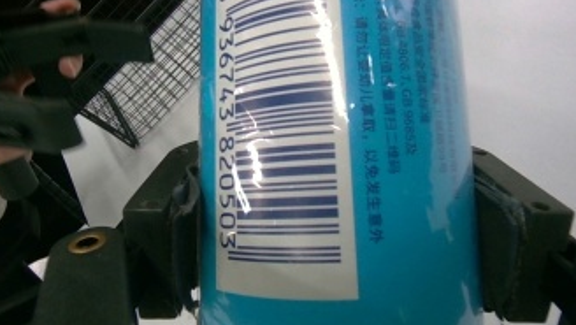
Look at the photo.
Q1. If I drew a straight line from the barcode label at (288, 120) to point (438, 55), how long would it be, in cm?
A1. 3.1

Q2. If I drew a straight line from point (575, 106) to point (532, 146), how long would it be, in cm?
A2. 2.8

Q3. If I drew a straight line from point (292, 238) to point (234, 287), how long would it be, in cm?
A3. 1.5

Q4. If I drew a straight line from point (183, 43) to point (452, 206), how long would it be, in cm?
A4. 39.3

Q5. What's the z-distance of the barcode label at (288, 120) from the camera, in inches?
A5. 2.6

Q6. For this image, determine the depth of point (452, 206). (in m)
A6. 0.070

